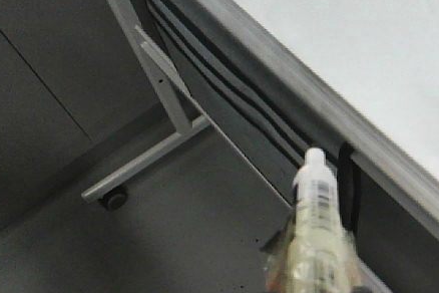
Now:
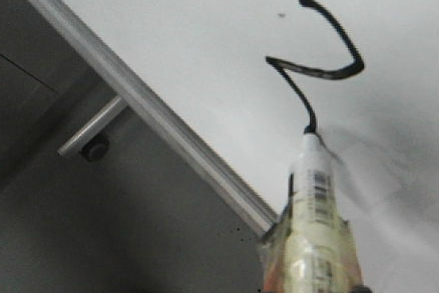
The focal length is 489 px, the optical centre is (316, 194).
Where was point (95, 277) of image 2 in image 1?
out of view
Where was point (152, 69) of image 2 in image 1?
[293, 30]
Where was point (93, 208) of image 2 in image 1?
[102, 253]
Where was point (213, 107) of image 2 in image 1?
[342, 50]
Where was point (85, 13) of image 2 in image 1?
out of view
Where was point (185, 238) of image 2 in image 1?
[188, 291]
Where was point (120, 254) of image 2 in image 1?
out of view
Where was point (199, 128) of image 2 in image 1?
[323, 71]
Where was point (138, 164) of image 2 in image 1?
[154, 216]
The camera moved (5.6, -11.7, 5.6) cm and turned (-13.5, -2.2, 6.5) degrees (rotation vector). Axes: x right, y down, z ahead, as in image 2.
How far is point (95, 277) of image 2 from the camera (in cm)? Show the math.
Same point in image 1: out of view, so can't triangulate
Depth by eye ≈ 109.5 cm
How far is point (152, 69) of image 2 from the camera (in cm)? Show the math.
Same point in image 1: (293, 30)
Lens distortion: small
Without the rotation = (293, 30) rotated by (13.5, 2.2, -6.5) degrees = (283, -108)
Parallax in y = -108 - 69 = -177 px
Pixels from centre = -108 - 194 = -302 px
Depth = (focal length * move down - pixels from centre * move ahead) / parallax = (489 * (-11.7) - (-302) * 5.6) / (-177) = (-5721.3 - (-1691.2)) / (-177) = -4030.1 / (-177) = 22.8 cm
